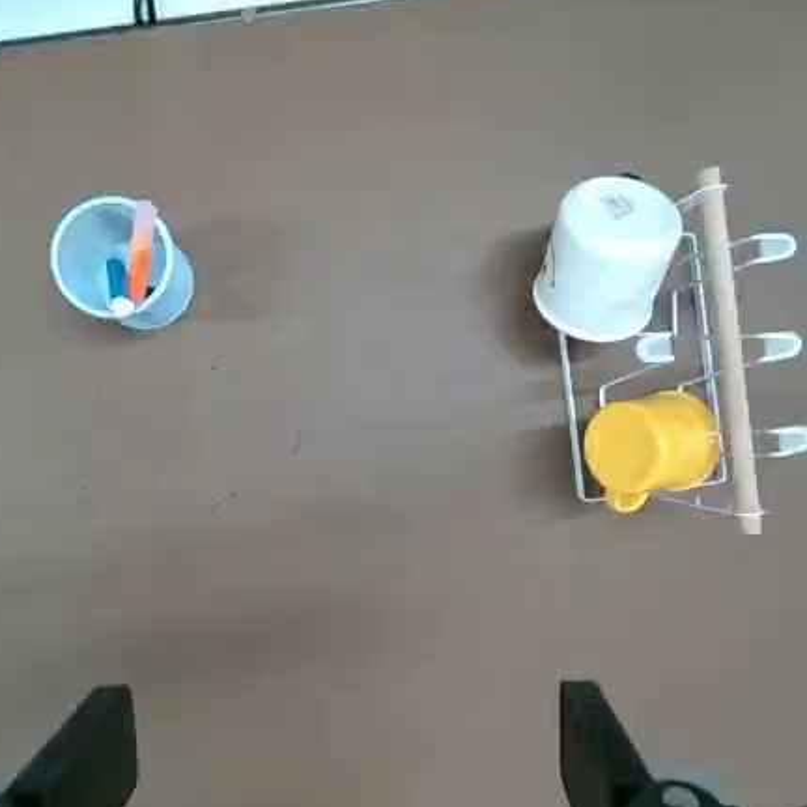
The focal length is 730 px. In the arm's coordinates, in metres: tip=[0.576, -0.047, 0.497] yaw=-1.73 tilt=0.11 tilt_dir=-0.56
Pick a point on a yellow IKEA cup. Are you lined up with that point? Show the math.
Yellow IKEA cup: at (654, 443)
Spot straight below the gripper: (362, 488)
Error right in the image ≈ 0.199 m
Error up in the image ≈ 0.041 m
Image right, in the arm's axes = (cos(yaw), sin(yaw)) = (cos(-1.73), sin(-1.73)) = (-0.159, -0.987)
Image up, in the arm's axes = (-sin(yaw), cos(yaw)) = (0.987, -0.159)
Move = error right * image right + error up * image up = 0.199 * (-0.159, -0.987) + 0.041 * (0.987, -0.159) = (0.009, -0.203) m
Target = tip + move = (0.576, -0.047) + (0.009, -0.203) = (0.585, -0.250) m
Distance to move = sqrt(0.009^2 + (-0.203)^2) = 0.203 m
Lined up (within 0.02 m)? 0.203 >= 0.02, so no
